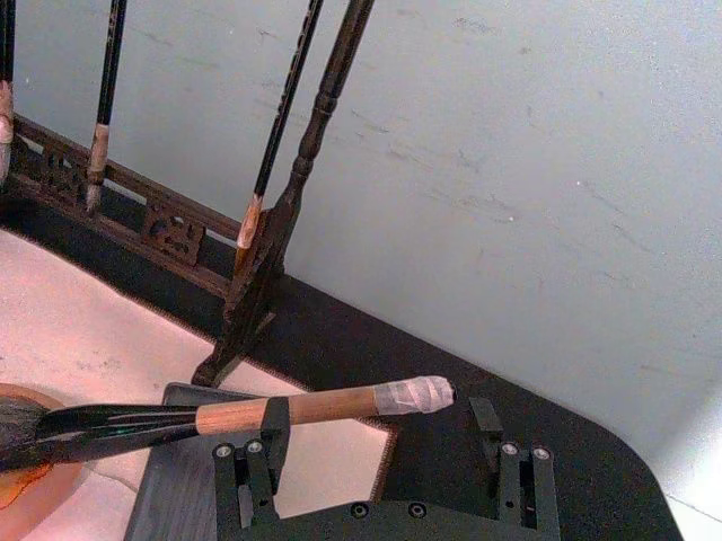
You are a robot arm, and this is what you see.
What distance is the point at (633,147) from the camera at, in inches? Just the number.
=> 14.2
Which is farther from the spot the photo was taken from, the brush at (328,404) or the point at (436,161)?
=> point at (436,161)
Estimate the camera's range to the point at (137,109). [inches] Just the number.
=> 18.7
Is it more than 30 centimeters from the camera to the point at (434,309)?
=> Yes.
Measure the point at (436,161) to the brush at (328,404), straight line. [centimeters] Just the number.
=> 28.1
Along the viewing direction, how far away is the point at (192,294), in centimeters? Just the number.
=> 38.2
